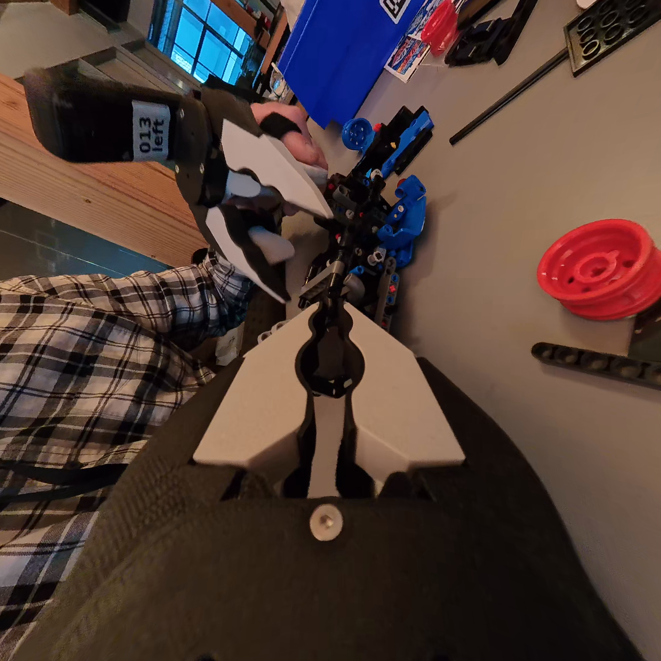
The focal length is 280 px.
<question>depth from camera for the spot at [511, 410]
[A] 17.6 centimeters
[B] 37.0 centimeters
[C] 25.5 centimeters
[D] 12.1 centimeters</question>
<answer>D</answer>
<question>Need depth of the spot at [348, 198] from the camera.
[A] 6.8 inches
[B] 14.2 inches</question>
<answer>A</answer>
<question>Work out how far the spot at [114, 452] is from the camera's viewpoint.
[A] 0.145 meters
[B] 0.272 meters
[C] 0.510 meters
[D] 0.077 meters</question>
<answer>B</answer>
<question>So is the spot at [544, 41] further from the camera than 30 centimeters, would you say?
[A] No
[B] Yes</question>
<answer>A</answer>
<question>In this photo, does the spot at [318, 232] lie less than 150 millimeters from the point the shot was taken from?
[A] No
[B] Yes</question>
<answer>A</answer>
